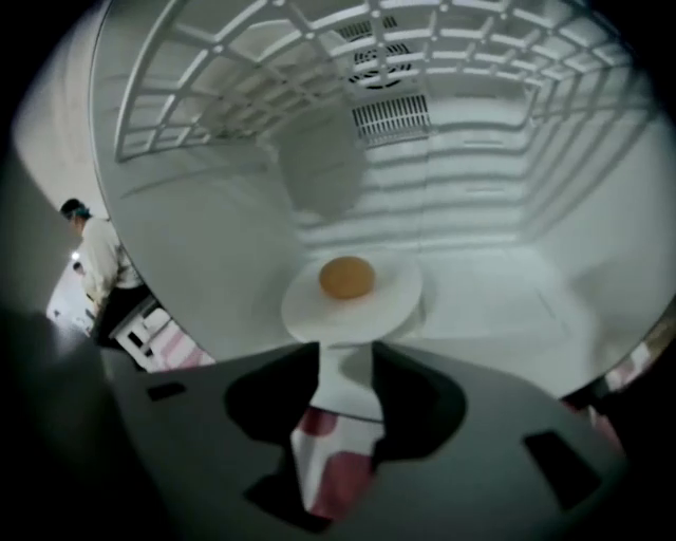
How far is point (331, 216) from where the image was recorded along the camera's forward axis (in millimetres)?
226

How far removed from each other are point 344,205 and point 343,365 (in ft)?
0.625

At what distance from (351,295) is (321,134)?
0.649 feet

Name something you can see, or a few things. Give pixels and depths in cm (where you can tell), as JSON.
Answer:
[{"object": "brown egg", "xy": [345, 277], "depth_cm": 14.7}, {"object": "wire shelf", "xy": [317, 63]}, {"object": "white plate", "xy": [391, 301]}]

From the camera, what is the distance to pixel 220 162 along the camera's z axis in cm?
12.2

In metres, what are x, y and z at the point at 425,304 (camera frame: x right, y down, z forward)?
(0.077, 0.035, 0.135)

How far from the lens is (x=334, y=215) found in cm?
22.5

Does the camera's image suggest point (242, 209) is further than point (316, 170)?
No

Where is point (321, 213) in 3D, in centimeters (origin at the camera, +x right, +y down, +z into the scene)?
(-3.0, -7.8, 22.8)

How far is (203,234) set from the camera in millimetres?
114

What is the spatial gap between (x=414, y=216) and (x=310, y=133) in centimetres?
17.4

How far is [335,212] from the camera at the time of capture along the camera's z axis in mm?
222

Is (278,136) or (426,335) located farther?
(278,136)

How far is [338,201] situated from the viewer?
211mm

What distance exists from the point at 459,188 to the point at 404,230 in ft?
0.302

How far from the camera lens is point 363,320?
0.437ft

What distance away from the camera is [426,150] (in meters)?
0.150

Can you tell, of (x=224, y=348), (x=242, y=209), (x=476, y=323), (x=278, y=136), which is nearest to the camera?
(x=476, y=323)
